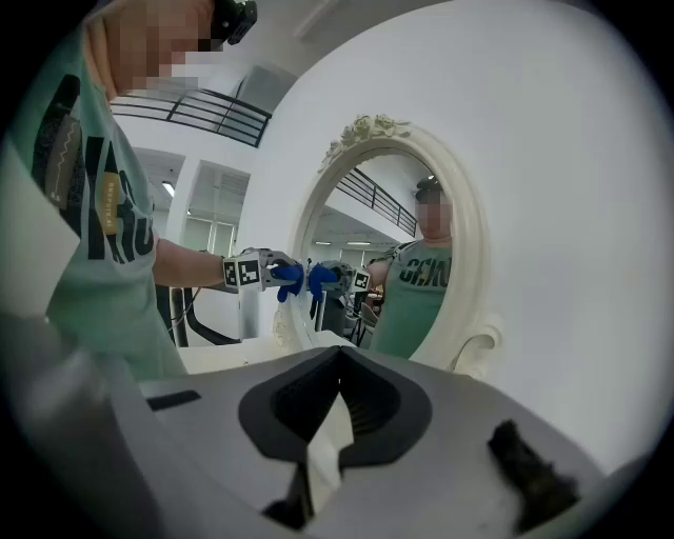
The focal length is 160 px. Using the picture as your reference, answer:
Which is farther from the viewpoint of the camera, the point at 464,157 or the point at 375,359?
the point at 464,157

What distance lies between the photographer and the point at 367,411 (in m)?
0.071

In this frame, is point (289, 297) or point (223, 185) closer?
point (289, 297)

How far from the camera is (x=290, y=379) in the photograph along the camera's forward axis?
6.2 cm

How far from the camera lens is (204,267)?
31.6 centimetres

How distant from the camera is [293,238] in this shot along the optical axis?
52.8cm

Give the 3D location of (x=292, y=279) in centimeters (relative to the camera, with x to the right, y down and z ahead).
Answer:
(-13.2, 3.0, 43.4)

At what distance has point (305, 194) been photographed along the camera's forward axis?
49.7 cm

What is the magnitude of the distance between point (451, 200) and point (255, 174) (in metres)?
2.221

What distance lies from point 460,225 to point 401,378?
20.9cm

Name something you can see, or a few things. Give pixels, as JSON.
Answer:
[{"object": "mirror", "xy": [396, 247]}]

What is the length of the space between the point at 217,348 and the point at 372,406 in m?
0.788

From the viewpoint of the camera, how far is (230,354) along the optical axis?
0.537 metres

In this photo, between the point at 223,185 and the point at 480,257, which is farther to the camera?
the point at 223,185

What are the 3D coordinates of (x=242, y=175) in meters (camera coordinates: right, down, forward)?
(-1.571, -1.523, 2.133)

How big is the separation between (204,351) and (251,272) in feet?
1.779

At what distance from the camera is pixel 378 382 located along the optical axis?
6.6 cm

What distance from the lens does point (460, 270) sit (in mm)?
177
